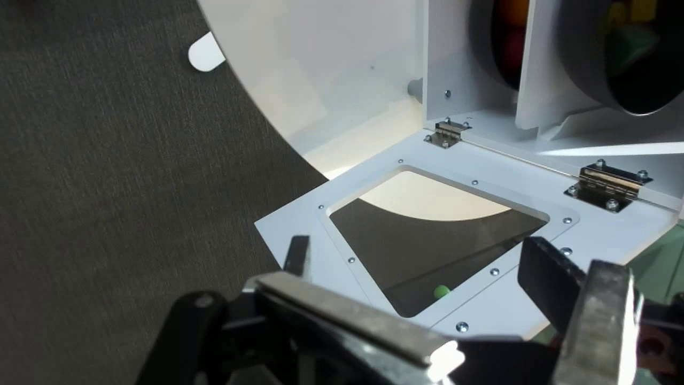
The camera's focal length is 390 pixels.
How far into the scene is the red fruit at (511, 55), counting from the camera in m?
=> 0.441 metres from the camera.
